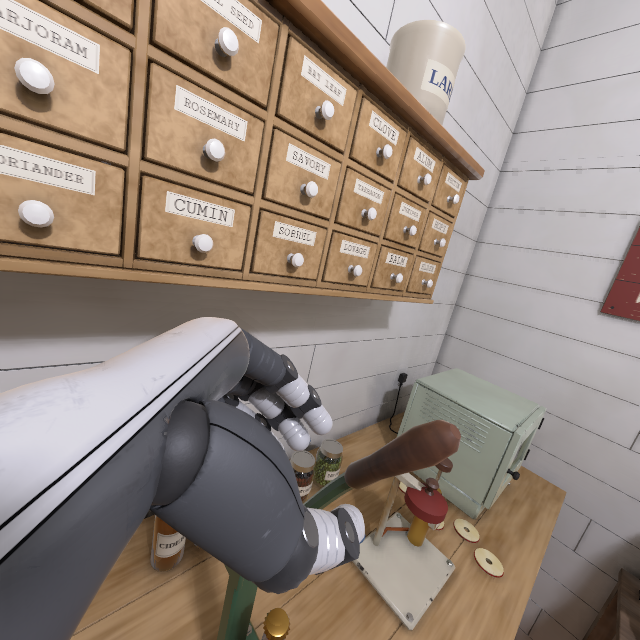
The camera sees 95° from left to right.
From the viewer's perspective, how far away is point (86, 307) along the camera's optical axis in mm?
469

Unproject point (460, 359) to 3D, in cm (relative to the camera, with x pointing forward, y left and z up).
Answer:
(140.5, -67.9, -19.1)

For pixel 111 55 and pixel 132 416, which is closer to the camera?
pixel 132 416

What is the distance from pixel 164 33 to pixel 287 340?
23.69 inches

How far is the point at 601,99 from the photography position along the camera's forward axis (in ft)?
3.43

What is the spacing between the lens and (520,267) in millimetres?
1226

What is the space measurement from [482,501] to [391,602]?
16.02 inches

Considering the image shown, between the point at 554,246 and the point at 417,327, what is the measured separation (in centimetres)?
60.8

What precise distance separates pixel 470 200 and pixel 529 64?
565mm

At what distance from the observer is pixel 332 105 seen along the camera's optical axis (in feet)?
1.28

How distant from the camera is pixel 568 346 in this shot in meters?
1.11

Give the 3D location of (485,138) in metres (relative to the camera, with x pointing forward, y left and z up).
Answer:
(1.110, -0.632, 0.693)

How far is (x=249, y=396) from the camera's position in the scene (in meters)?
0.23

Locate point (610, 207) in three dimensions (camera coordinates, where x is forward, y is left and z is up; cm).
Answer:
(103.0, -103.0, 39.9)

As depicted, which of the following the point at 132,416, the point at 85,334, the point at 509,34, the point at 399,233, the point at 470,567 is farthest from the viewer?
the point at 509,34

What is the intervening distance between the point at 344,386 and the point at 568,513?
1.01m

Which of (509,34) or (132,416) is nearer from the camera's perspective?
(132,416)

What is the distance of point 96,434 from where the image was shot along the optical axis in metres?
0.07

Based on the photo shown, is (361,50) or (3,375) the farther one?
(3,375)

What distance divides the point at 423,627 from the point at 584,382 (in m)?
1.00

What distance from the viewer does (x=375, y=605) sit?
58.7 cm

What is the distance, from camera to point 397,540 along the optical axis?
72.1 centimetres

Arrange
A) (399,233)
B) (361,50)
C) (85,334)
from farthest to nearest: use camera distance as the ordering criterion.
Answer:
(399,233) → (85,334) → (361,50)
